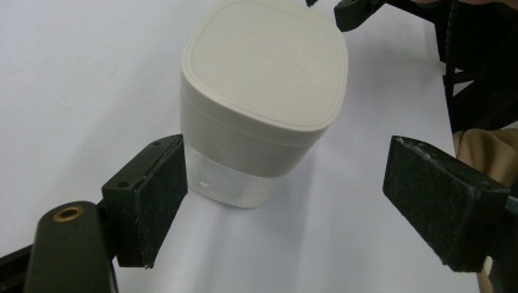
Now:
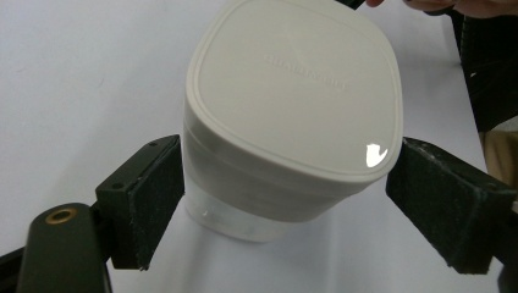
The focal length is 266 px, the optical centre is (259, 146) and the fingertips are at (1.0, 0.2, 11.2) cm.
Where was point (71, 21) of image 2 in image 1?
[89, 20]
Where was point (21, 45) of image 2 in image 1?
[47, 39]
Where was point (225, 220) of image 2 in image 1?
[217, 183]
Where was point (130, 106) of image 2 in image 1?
[137, 94]
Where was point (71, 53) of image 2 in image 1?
[88, 47]
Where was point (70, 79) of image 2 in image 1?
[87, 69]
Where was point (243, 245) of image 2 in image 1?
[234, 212]
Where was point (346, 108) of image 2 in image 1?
[301, 81]
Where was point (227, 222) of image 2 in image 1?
[219, 185]
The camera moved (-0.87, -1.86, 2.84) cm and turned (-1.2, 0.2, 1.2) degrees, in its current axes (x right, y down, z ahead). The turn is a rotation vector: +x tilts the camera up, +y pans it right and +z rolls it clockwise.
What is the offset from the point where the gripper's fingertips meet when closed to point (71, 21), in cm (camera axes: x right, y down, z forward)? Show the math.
Same point in image 1: (89, 20)
Lens distortion: small
Corrected for the turn = (89, 20) rotated by (1.2, -0.2, -1.2) degrees = (83, 16)
Disparity in x = 83 - 71 = 12 px
Pixels from centre = 83 - 259 = -176 px
Depth = (focal length * move right - pixels from centre * move ahead) / disparity = (266 * (-0.87) - (-176) * 2.84) / 12 = (-231.42 - (-499.84)) / 12 = 268.42 / 12 = 22.4 cm
Right of the camera: about -16.0 cm
Down from the camera: about -10.7 cm
Offset = (right, down, depth) - fingertips = (-16.0, -10.7, 22.4) - (1.0, 0.2, 11.2) = (-17.0, -10.9, 11.2) cm
Is that point where the fingertips would close? no
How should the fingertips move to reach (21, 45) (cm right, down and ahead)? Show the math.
Same point in image 1: (47, 39)
Lens distortion: small
Corrected for the turn = (47, 39) rotated by (1.2, -0.2, -1.2) degrees = (41, 37)
Disparity in x = 41 - 21 = 20 px
Pixels from centre = 41 - 259 = -218 px
Depth = (focal length * move right - pixels from centre * move ahead) / disparity = (266 * (-0.87) - (-218) * 2.84) / 20 = (-231.42 - (-619.12)) / 20 = 387.7 / 20 = 19.4 cm
Right of the camera = (x - centre x) * depth / focal length = (21 - 259) * 19.4 / 266 = -17.4 cm
Down from the camera = (y - centre y) * depth / focal length = (45 - 146) * 19.4 / 266 = -7.4 cm
Offset = (right, down, depth) - fingertips = (-17.4, -7.4, 19.4) - (1.0, 0.2, 11.2) = (-18.4, -7.6, 8.2) cm
Is that point where the fingertips would close? no
